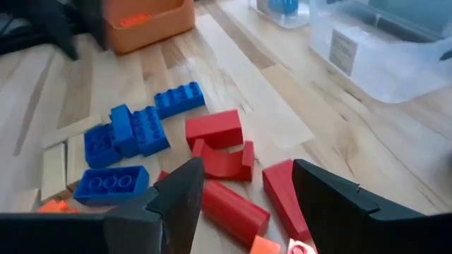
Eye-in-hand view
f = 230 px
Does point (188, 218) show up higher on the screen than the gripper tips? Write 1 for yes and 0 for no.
0
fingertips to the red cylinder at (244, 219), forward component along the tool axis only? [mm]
approximately 50 mm
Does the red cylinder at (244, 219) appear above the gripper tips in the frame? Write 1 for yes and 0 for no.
0
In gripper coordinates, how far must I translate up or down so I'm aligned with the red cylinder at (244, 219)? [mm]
74 mm down
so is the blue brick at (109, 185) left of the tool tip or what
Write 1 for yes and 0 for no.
1
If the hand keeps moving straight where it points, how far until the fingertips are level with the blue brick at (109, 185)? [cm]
approximately 9.9 cm
